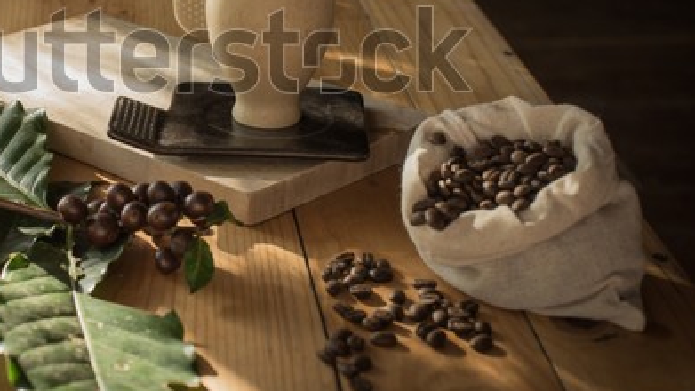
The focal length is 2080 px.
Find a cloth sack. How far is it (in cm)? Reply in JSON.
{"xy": [546, 233], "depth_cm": 98.0}
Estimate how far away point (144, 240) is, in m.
1.035
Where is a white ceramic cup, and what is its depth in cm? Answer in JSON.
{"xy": [262, 27], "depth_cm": 111.6}
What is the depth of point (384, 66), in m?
1.299
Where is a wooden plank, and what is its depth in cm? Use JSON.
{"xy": [112, 77], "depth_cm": 125.1}
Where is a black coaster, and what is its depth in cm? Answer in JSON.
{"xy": [231, 137], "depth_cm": 112.6}
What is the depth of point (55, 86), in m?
1.225
